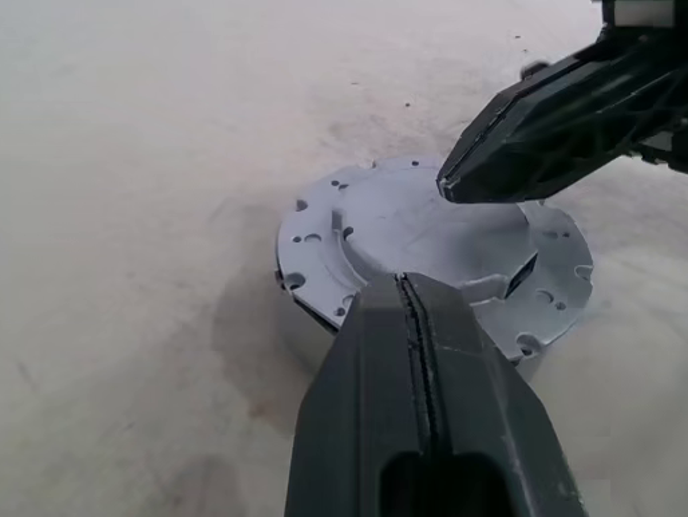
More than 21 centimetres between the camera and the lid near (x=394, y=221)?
No

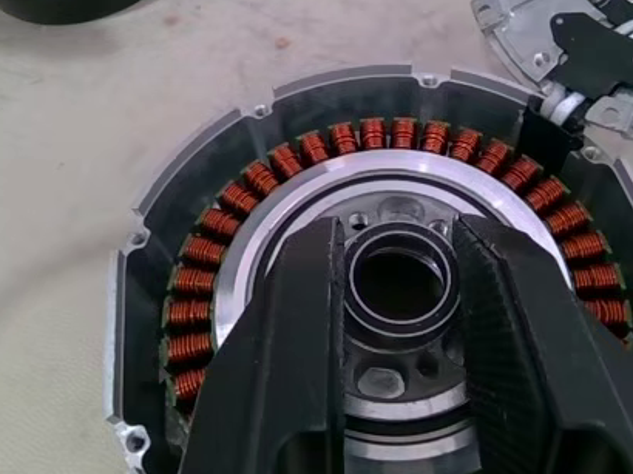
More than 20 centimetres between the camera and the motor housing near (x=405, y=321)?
No

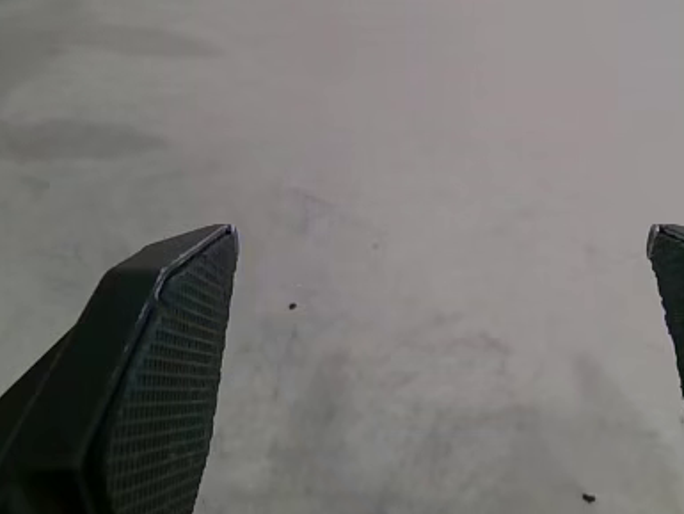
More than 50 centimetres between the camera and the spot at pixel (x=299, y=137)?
No

